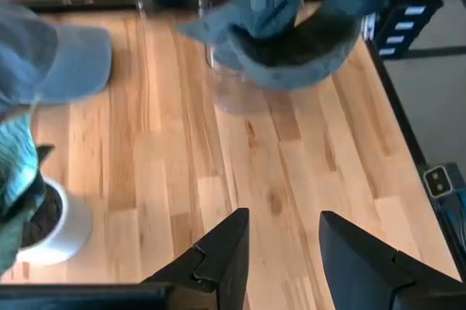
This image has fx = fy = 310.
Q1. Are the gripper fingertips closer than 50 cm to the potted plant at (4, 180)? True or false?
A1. true

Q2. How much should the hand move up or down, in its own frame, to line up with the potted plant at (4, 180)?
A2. 4.8 cm down

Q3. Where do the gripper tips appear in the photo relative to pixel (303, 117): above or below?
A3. below

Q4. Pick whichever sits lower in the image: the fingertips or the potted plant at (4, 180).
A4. the fingertips

